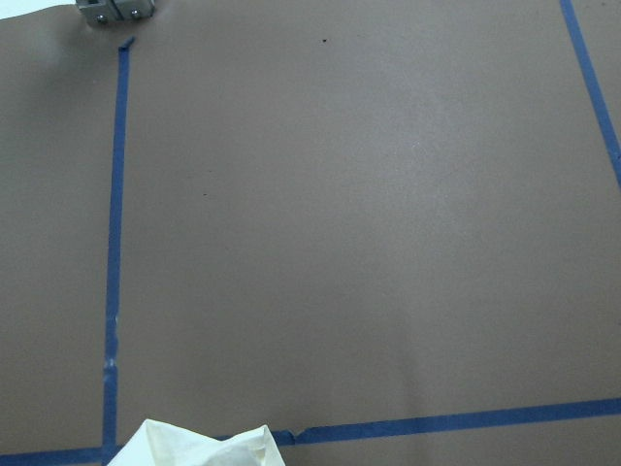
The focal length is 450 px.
viewer distance to the spot at 211,87	397 millimeters
camera range gap the spot at 202,153 over the spot at 540,300	60 millimeters
range to the spot at 74,164	384 millimeters
the spot at 290,302 depth (from camera)	332 millimeters
the spot at 222,389 distance from viewpoint	316 millimeters
distance between the spot at 211,87 and the spot at 527,227	286 millimeters
distance camera to the spot at 527,227	335 millimeters
